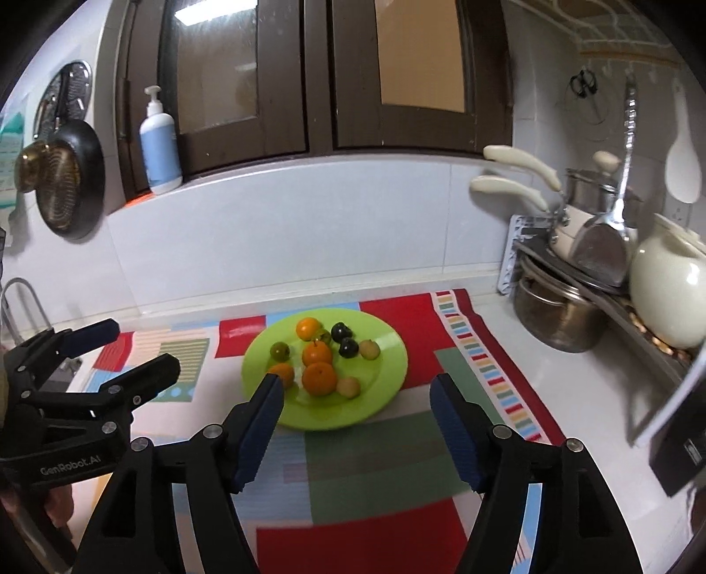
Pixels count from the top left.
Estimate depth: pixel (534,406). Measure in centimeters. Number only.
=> 26.9
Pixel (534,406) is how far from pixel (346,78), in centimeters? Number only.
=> 53.8
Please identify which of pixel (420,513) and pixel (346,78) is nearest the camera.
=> pixel (420,513)
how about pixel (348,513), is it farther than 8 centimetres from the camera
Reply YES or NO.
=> YES
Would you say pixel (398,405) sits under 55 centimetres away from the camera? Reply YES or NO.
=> YES
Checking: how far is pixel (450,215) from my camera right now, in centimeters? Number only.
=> 40.9
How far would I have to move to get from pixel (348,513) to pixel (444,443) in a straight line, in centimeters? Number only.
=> 12.2
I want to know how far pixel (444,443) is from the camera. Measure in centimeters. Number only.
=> 24.9
